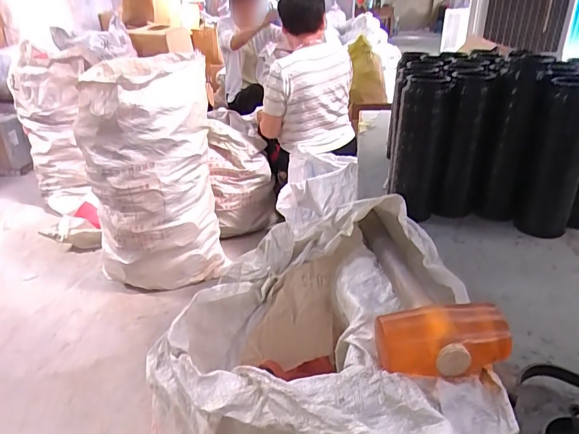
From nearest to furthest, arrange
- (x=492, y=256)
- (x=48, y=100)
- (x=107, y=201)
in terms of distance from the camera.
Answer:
1. (x=492, y=256)
2. (x=107, y=201)
3. (x=48, y=100)

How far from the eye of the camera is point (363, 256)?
0.553 meters

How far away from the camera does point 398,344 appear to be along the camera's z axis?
36.4 centimetres

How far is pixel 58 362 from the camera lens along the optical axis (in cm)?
138.0

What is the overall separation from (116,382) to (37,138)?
1.662 meters

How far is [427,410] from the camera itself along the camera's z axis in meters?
0.321

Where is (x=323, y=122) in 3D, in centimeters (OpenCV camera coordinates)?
(13.9, -38.5, 172.5)

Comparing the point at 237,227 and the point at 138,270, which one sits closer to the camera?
the point at 138,270

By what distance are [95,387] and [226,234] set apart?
0.879 meters

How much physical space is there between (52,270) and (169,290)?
2.534ft

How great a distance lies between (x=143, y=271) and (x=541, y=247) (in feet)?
4.480

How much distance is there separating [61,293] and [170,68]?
0.959m

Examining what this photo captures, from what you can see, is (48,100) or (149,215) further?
(48,100)

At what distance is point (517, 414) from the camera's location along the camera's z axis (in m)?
0.344

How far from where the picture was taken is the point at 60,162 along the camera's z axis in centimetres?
233.5

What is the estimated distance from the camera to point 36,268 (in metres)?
2.077

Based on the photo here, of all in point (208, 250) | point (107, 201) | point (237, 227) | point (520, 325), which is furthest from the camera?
point (237, 227)

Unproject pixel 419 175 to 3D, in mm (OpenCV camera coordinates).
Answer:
(188, -61, 614)

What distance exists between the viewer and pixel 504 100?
55.2 cm

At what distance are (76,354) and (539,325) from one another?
139.8cm

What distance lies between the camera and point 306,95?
1614 mm

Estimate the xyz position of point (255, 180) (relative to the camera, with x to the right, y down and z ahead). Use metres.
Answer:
(-0.151, -0.163, 1.912)

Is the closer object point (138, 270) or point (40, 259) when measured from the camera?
point (138, 270)
